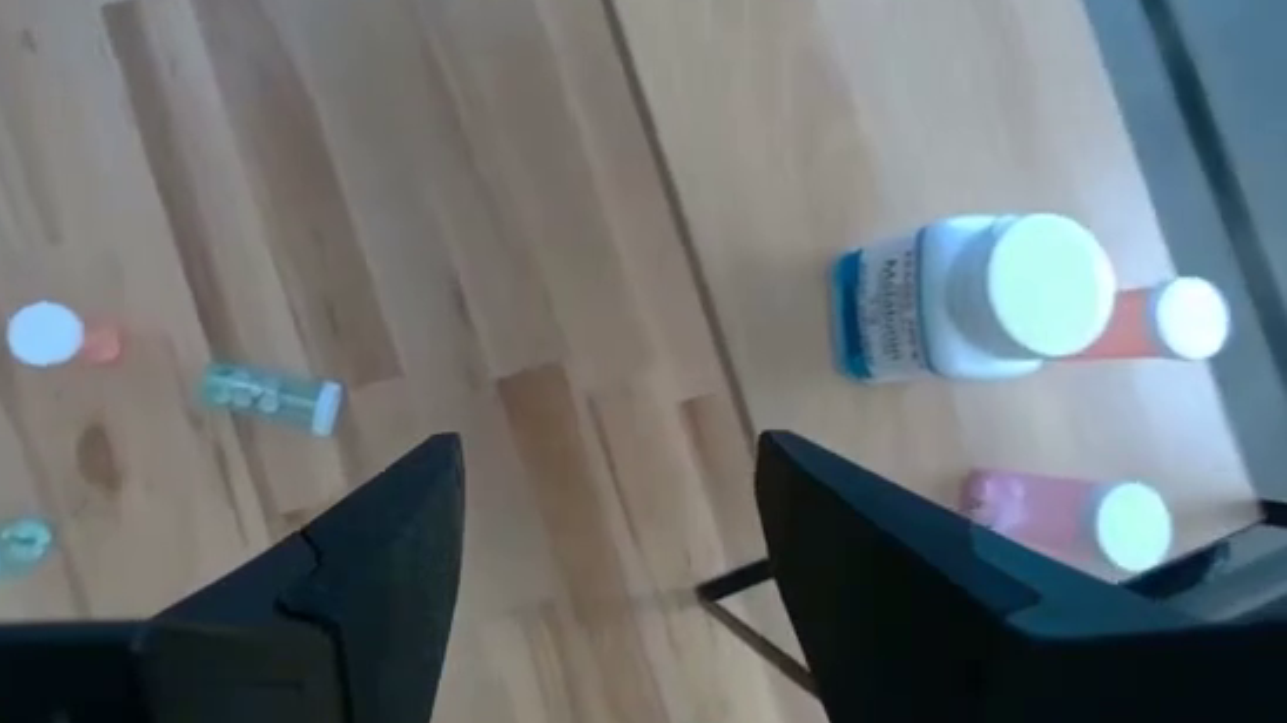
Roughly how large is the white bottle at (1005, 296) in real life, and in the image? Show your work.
Physical span ≈ 8.6 cm
Edge pixels: (835, 302), (1114, 293)
Span in pixels = √((1114 − 835)² + (302 − 293)²) = 279 px
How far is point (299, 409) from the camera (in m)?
0.380
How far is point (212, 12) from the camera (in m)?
0.395
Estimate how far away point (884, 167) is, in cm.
29.1
